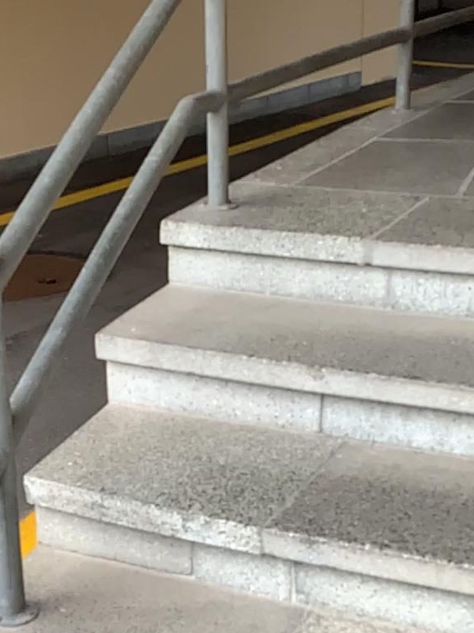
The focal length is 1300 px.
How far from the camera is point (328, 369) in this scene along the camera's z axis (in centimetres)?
223

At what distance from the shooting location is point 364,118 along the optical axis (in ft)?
11.3

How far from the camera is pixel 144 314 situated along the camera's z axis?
246 cm

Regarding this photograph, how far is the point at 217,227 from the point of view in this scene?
2.57 metres

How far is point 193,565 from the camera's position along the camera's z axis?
2052 millimetres

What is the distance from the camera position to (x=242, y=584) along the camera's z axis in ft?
6.57

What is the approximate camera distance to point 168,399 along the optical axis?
2.34 metres
